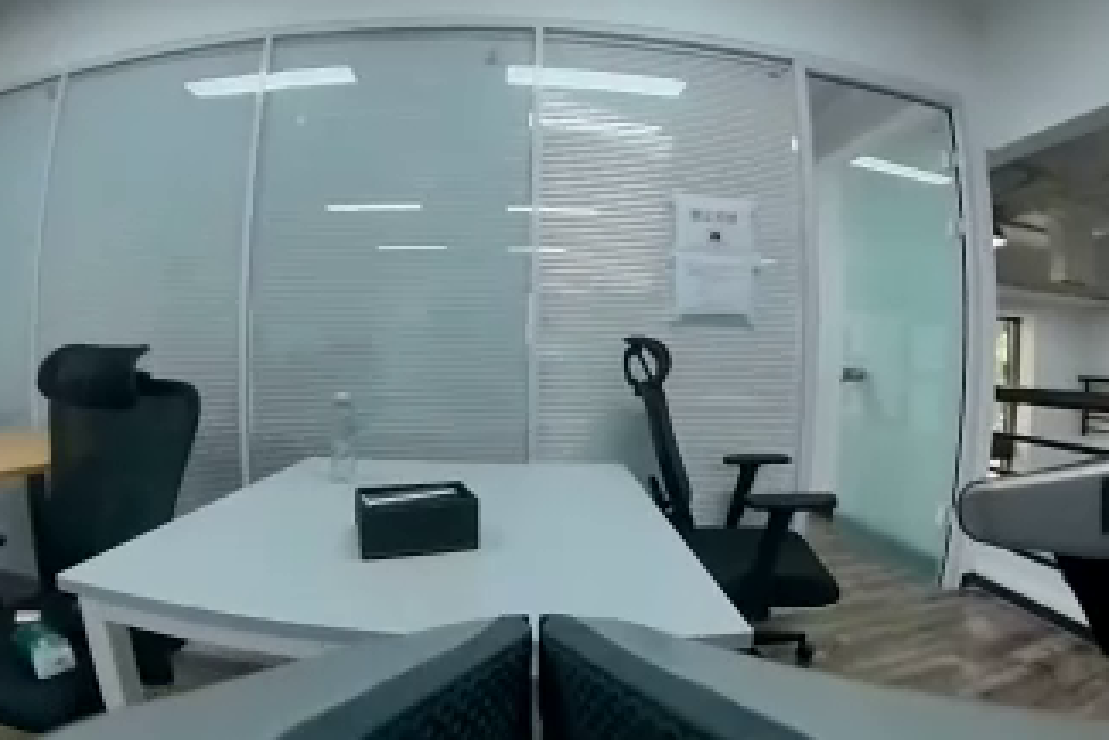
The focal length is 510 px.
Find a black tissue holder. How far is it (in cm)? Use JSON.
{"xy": [421, 520], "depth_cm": 82.7}
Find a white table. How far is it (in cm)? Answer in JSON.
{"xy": [298, 560], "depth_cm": 77.0}
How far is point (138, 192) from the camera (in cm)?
177.4
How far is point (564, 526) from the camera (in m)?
0.996
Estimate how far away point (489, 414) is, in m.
1.852
